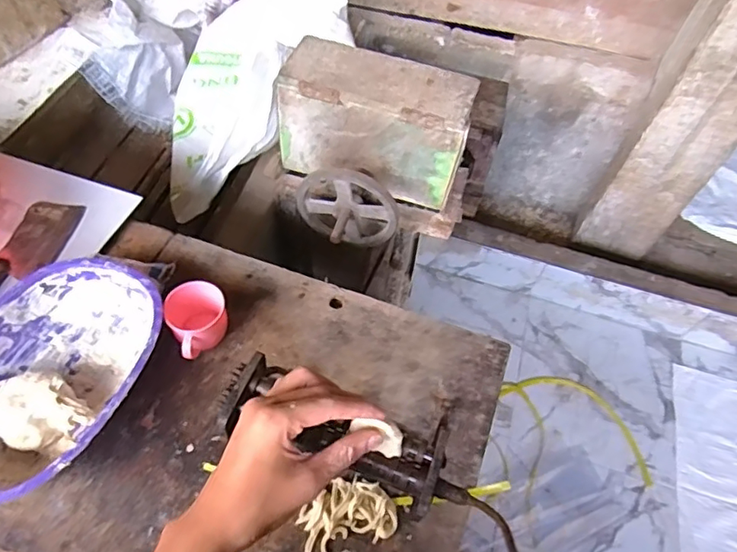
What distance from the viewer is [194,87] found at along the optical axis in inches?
53.60

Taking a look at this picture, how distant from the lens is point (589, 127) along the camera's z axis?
1.76 m

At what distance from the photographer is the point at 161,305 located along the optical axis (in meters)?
0.70

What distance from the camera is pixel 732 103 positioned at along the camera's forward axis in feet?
4.60

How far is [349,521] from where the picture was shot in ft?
2.02

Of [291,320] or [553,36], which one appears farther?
[553,36]

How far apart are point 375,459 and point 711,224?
7.077ft

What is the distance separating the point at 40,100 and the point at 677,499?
77.29 inches

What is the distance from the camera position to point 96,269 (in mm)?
725

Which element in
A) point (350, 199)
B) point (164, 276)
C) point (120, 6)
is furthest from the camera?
point (120, 6)

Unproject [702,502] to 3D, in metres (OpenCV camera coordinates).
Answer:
(0.919, 0.626, 1.505)

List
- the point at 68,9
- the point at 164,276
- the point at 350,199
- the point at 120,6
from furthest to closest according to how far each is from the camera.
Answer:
the point at 68,9, the point at 120,6, the point at 350,199, the point at 164,276

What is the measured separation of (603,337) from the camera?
5.779 ft

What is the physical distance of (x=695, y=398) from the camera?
5.548 feet

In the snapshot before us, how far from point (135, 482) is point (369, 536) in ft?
0.91

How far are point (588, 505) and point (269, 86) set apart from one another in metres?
1.32

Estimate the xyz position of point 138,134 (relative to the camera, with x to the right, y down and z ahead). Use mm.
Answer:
(-643, -395, 1527)

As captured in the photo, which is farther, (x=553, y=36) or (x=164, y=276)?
(x=553, y=36)

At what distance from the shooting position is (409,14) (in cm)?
167.6

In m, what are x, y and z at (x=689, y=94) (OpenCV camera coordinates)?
(0.840, -0.475, 1.431)

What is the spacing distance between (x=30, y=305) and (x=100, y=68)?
3.232ft

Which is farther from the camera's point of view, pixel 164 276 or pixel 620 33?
pixel 620 33

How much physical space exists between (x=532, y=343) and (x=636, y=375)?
34.2 cm
